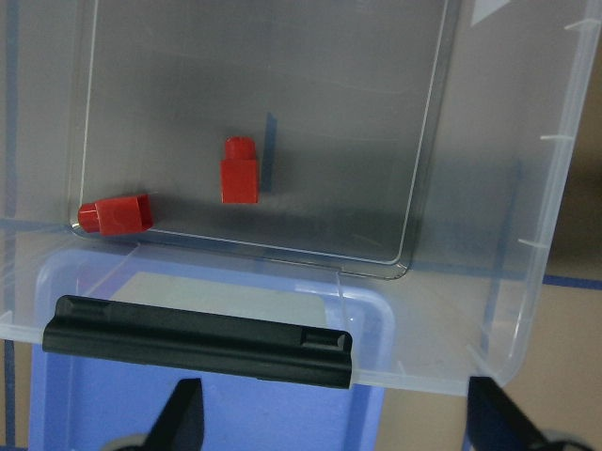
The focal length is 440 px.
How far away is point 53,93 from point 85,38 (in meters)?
0.057

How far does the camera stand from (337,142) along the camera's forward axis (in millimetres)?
405

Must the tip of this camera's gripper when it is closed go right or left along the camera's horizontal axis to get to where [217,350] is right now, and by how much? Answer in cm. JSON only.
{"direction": "left", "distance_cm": 6.3}

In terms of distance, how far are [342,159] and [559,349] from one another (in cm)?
29.8

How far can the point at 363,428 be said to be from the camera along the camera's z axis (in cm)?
42.7

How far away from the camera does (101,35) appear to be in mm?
384

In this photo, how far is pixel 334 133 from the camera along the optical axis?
40.4 cm

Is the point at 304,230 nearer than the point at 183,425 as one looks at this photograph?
No

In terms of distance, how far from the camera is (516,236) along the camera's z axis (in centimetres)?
27.6

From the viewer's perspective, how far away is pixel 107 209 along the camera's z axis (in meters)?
0.374

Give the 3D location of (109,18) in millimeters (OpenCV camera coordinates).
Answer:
(-172, -182, 382)

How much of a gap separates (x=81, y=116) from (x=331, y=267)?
269 millimetres

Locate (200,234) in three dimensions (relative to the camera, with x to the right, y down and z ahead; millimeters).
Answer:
(-99, 9, 414)

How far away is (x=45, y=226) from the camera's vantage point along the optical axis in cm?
40.8

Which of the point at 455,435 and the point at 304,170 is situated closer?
the point at 304,170

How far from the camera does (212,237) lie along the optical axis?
415 mm

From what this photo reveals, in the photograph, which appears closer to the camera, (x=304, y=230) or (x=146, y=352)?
(x=146, y=352)

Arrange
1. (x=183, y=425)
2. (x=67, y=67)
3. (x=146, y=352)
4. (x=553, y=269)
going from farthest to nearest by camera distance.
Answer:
(x=553, y=269) → (x=67, y=67) → (x=146, y=352) → (x=183, y=425)

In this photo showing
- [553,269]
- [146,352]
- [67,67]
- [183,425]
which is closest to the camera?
[183,425]

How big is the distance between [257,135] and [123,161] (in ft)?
0.411

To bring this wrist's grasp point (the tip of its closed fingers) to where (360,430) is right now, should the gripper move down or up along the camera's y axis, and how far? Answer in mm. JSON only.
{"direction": "down", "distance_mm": 145}

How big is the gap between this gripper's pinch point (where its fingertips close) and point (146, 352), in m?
0.139

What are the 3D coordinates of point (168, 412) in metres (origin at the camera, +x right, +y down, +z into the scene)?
(-0.038, 0.053, 0.122)

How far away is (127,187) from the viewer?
40.5cm

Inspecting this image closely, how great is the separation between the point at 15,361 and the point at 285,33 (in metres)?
0.413

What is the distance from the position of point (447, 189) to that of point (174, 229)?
0.851 feet

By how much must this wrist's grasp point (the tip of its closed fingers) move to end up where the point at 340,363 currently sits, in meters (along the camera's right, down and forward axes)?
(0.009, 0.023, 0.096)
